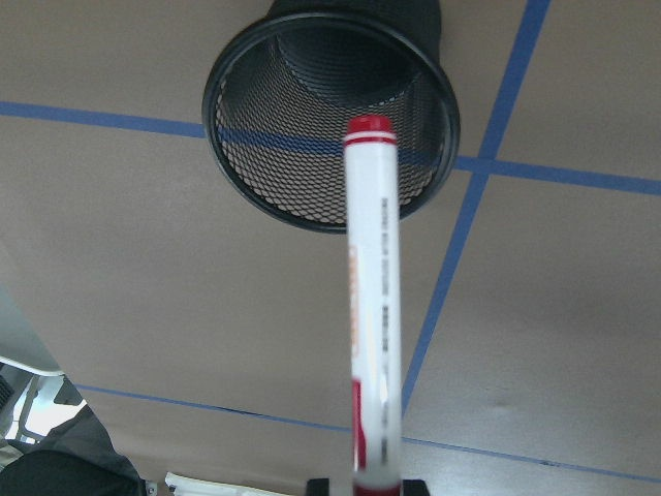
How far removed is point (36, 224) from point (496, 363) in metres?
0.41

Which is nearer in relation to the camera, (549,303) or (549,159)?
(549,159)

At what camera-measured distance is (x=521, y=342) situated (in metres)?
0.41

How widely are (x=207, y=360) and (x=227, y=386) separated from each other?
5.5cm

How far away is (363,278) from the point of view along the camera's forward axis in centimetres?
11.7

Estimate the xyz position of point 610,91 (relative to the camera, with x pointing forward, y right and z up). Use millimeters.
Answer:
(244, 143, 81)

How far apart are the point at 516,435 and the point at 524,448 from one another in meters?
0.04

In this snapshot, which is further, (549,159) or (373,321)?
(549,159)

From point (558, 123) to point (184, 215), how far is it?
0.839ft

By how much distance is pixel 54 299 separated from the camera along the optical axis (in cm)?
46.8

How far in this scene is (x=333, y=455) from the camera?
641 millimetres

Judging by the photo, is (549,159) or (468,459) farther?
(468,459)

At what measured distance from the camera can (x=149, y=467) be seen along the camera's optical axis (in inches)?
31.52

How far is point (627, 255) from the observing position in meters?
0.32

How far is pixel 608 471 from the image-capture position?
55.2 cm

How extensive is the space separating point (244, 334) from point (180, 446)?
349 millimetres

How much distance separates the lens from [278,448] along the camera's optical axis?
25.79 inches

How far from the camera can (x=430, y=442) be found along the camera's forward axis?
1.868 ft

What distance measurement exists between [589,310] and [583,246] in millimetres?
71

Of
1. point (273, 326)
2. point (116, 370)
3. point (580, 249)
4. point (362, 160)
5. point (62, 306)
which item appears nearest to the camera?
point (362, 160)

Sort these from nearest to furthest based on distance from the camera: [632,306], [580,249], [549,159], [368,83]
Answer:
[368,83] → [549,159] → [580,249] → [632,306]

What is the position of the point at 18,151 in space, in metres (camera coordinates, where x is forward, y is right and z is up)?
(0.338, -0.221, 0.070)

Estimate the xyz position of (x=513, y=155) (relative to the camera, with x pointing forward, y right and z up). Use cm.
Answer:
(28.0, 10.7, 5.5)
